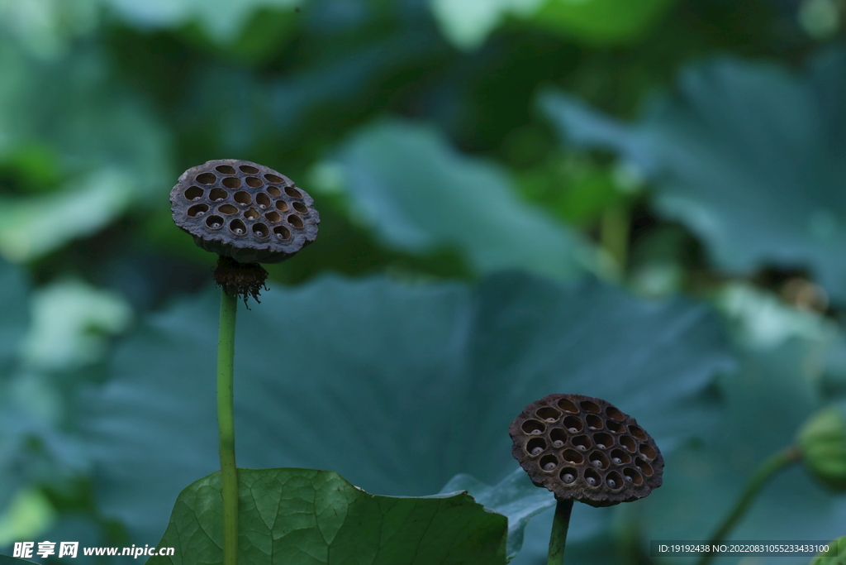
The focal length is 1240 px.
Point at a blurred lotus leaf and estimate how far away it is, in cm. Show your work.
Position in the image: (452, 203)
Edges: (340, 151), (589, 266)
Span in pixels = √((589 - 340)² + (266 - 151)²) = 274 px
Real span ≈ 26.0 cm
Depth = focal length × real span / span in pixels = 1240 × 26.0 / 274 = 117.7 cm
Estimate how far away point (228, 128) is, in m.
1.506
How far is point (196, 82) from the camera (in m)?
1.575
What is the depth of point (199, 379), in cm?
76.7
